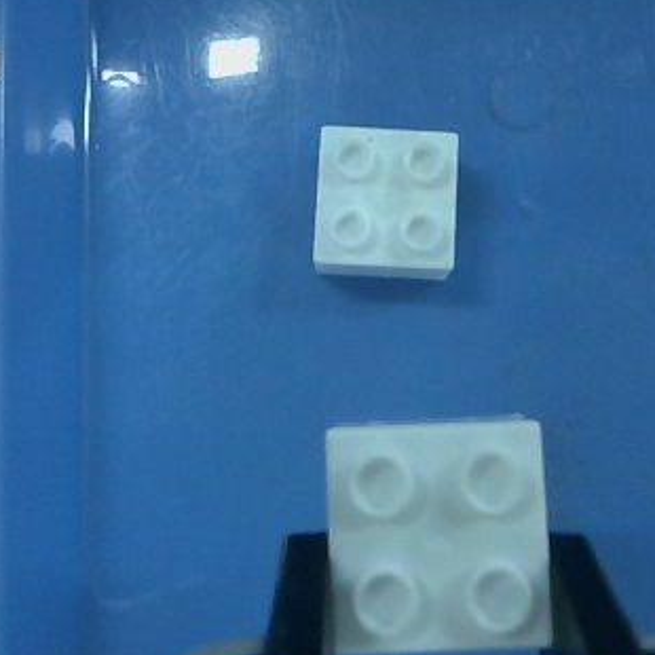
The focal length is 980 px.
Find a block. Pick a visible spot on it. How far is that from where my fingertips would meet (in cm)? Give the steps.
Where the fingertips would meet: pixel (437, 601), depth ≈ 16.0 cm
Block: pixel (436, 506), depth ≈ 14.2 cm
Forward = object depth − fingertip depth = 14.2 − 16.0 = -1.8 cm
Right of the fingertips ≈ -0.1 cm
Down from the fingertips ≈ -2.1 cm
Total distance = √(forward² + right² + down²) = √((-1.8)² + (-0.1)² + (-2.1)²) = 2.8 cm
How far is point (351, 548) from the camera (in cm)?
14.1
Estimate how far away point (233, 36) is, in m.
0.248
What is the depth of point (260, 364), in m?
0.233
